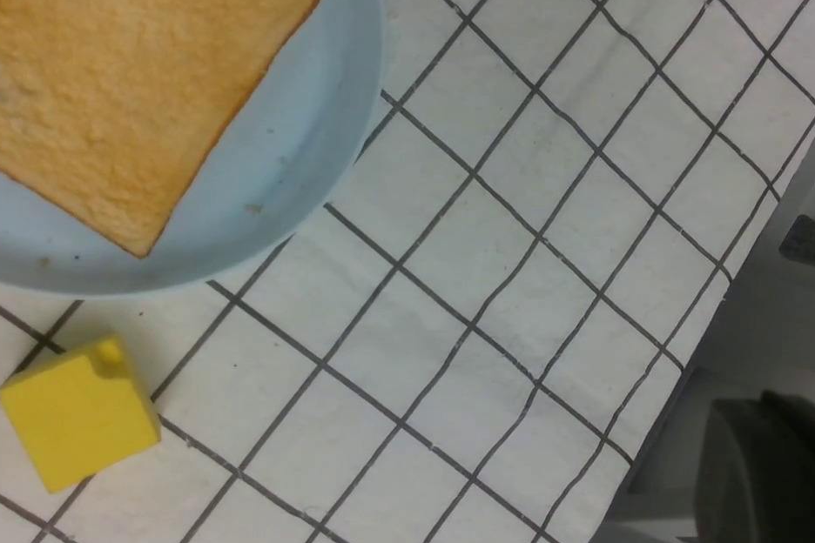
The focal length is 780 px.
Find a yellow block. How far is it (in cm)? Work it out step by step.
Pixel: (77, 414)
Edges: (54, 358), (109, 465)
Size in the image = sqrt((109 - 54)^2 + (465 - 358)^2) = 120 px
Physical size ≈ 3.9 cm
Depth = focal length * physical size / size in the image = 780 * 3.9 / 120 = 25.4 cm
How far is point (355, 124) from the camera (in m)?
0.289
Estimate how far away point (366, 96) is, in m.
0.289
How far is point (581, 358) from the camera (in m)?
0.343
